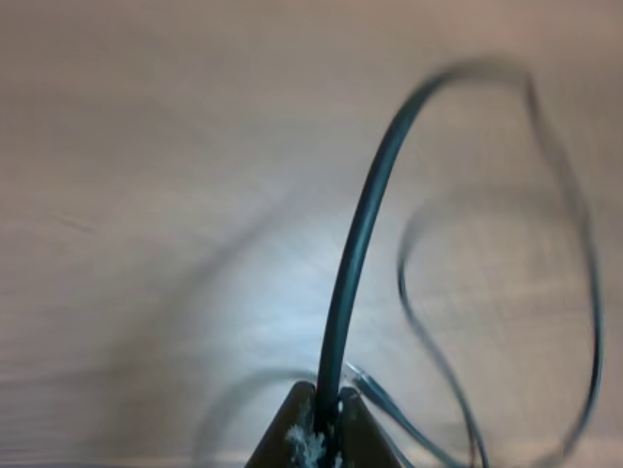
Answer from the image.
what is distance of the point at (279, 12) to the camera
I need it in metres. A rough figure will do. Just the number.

0.31

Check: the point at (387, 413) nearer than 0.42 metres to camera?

yes

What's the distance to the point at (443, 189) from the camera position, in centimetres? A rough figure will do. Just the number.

30

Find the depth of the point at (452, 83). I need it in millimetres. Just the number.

322

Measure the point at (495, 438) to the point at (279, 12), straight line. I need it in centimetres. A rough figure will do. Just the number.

30

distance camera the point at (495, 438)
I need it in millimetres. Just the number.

277

